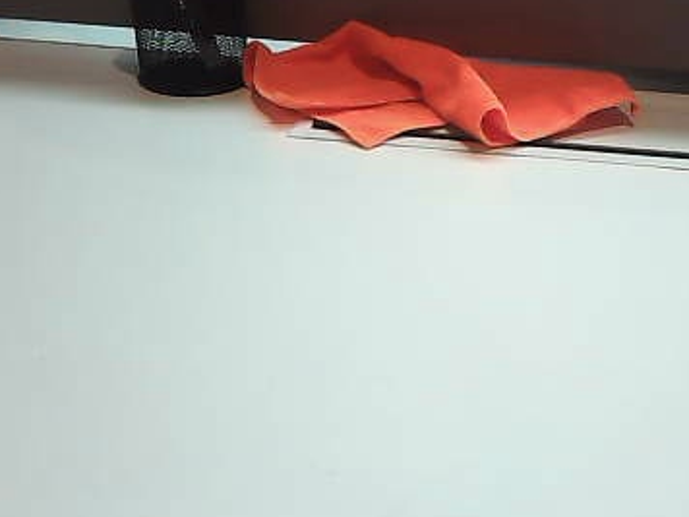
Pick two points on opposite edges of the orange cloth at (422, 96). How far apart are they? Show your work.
Actual size ≈ 26.5 cm
Edges: (244, 60), (587, 130)
Size in pixels = √((587 − 244)² + (130 − 60)²) = 350 px
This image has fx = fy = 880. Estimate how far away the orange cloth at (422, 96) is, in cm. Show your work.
Depth = focal length × actual size / size in pixels = 880 × 26.5 / 350 = 66.6 cm
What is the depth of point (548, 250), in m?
0.483
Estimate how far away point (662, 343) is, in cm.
41.1
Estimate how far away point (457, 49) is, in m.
0.716
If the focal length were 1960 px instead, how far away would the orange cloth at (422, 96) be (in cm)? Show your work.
Depth = focal length × actual size / size in pixels = 1960 × 26.5 / 350 = 148.4 cm
